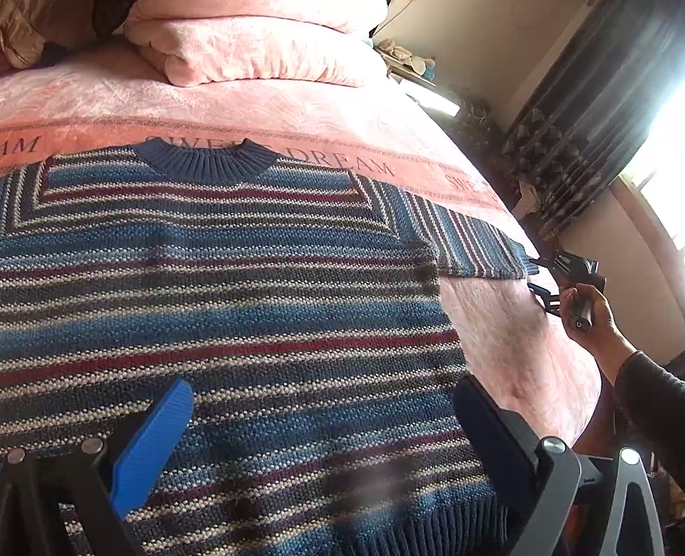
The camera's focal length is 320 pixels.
- quick q: the surface at (289, 314) under 70 centimetres from the cam? (yes/no)
- yes
- Estimate depth: the surface at (230, 78).
- 53.2 centimetres
- hey which is further back, the sweater at (219, 316) or the surface at (538, 423)
- the surface at (538, 423)
- What's the distance to the bed at (518, 346) from the camera position?
- 43.3 centimetres
- Estimate depth: the surface at (395, 109).
- 86.6 centimetres
